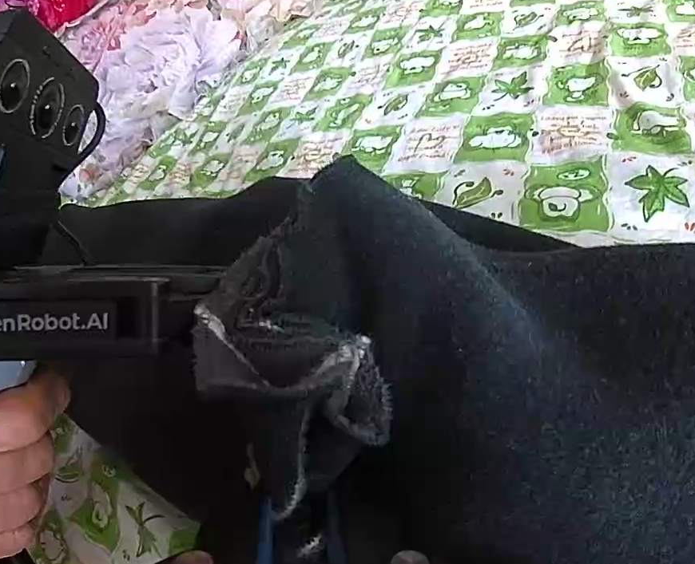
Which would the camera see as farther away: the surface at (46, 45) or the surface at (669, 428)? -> surface at (46, 45)
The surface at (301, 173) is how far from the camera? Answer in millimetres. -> 301
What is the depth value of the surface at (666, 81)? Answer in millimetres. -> 203
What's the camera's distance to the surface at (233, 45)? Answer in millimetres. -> 524
